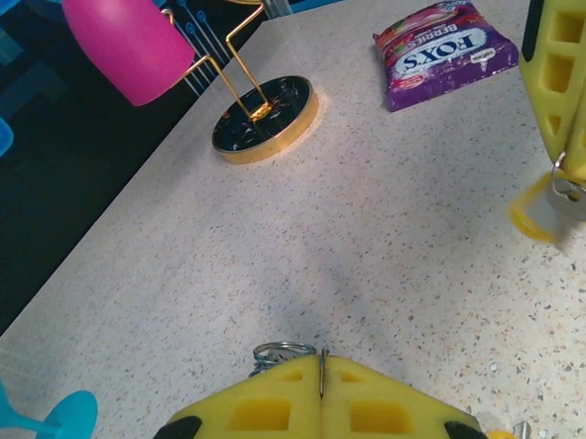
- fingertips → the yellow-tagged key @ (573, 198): 96 mm
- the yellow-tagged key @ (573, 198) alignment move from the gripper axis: right by 79 mm, up by 29 mm
